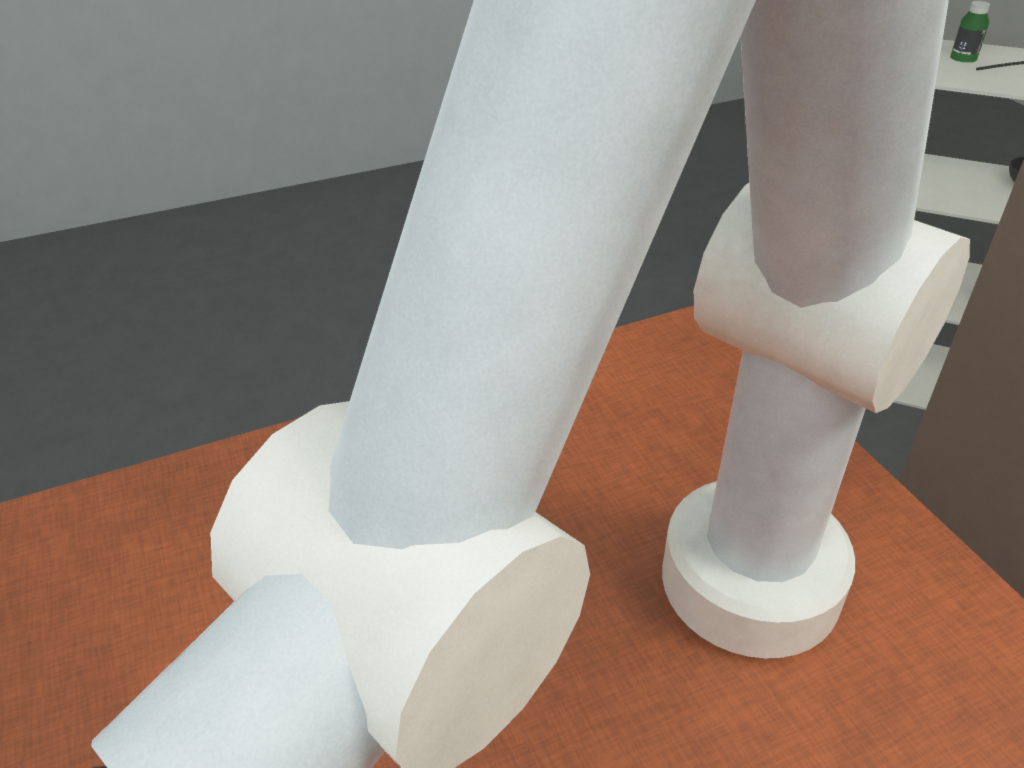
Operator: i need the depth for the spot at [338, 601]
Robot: 0.183m
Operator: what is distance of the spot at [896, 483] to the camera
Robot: 0.464m
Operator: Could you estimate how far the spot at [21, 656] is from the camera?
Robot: 0.393m
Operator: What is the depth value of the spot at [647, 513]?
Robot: 0.451m
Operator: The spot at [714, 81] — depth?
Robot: 0.156m
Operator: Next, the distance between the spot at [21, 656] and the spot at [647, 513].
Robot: 0.303m
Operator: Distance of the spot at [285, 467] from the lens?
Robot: 0.202m
